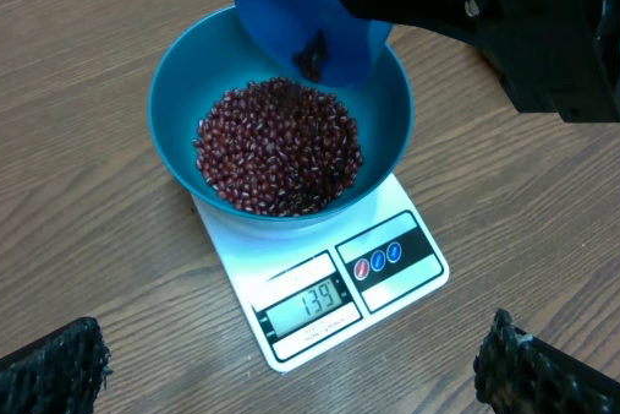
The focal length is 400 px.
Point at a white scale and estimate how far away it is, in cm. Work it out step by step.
Location: (327, 273)
Endpoints: (234, 288), (414, 205)
Apparent size = sqrt((414 - 234)^2 + (288 - 205)^2) = 198 px
Actual size ≈ 15.1 cm
Depth = focal length * actual size / apparent size = 400 * 15.1 / 198 = 30.5 cm
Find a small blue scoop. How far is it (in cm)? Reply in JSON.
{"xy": [291, 9], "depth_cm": 21.3}
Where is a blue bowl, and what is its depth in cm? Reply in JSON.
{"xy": [215, 59], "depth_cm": 29.4}
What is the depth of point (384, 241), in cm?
30.1
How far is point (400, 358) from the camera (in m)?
0.287
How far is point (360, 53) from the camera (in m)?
0.208
